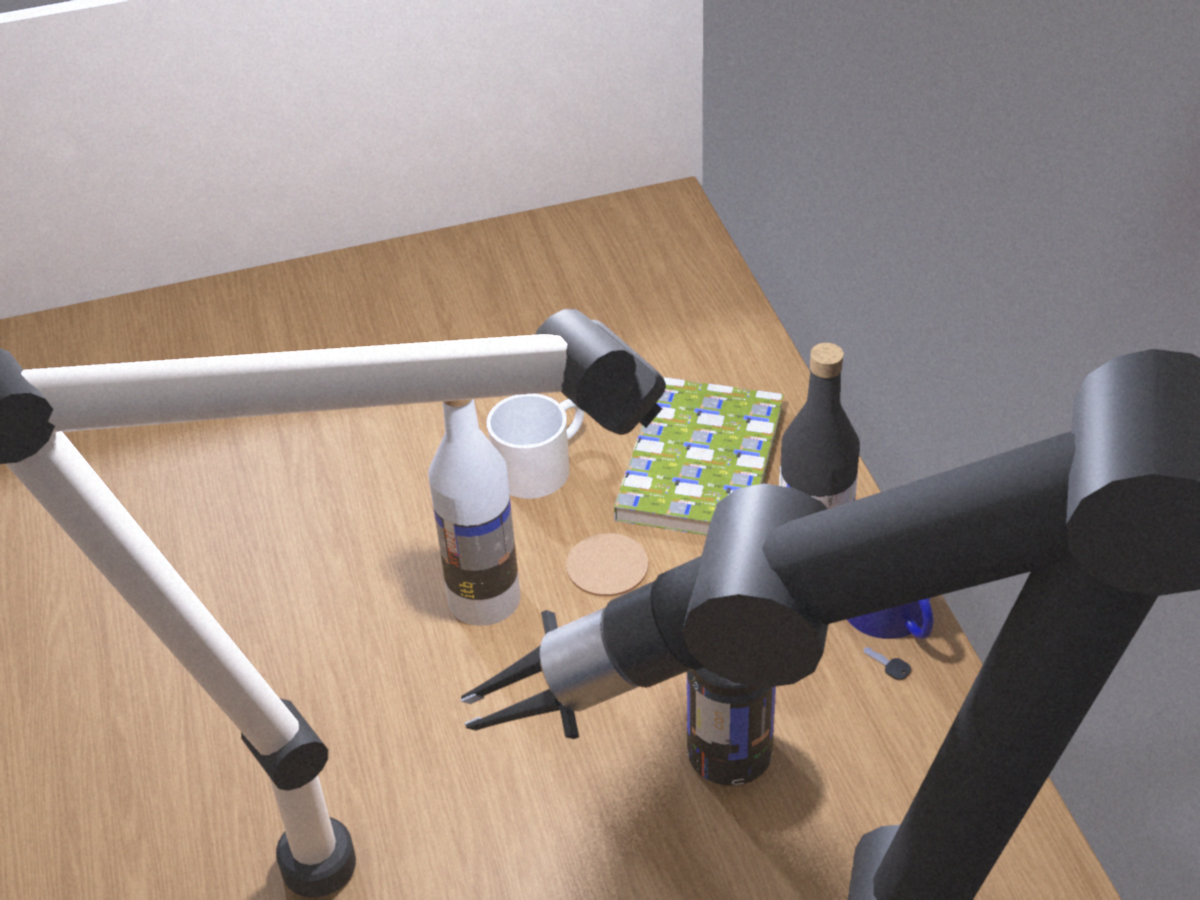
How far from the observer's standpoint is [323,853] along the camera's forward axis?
4.932 ft

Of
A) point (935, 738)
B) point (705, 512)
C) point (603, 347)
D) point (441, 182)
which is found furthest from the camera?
point (441, 182)

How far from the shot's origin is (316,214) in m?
2.168

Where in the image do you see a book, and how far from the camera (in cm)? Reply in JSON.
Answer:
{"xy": [697, 454], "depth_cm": 187.9}

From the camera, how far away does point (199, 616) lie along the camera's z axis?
1.248 metres

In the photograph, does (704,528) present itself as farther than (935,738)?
Yes

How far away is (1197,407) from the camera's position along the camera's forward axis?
37.15 inches

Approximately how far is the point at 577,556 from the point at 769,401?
1.004 feet

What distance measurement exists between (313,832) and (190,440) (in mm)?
635

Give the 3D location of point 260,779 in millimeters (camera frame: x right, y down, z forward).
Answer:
(-323, 314, 1617)

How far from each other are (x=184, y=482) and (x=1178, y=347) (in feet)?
6.067

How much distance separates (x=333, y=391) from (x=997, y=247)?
7.642 ft

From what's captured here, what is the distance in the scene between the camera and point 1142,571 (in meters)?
0.957

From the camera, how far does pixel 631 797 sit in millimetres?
1586

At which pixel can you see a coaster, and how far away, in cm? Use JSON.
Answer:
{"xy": [607, 564], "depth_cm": 179.2}

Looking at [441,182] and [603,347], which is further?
[441,182]

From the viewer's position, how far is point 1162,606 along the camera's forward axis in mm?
2569

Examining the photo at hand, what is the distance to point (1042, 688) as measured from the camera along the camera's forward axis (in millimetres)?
1071

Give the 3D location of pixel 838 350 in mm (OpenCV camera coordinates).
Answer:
(221, -92, 1572)
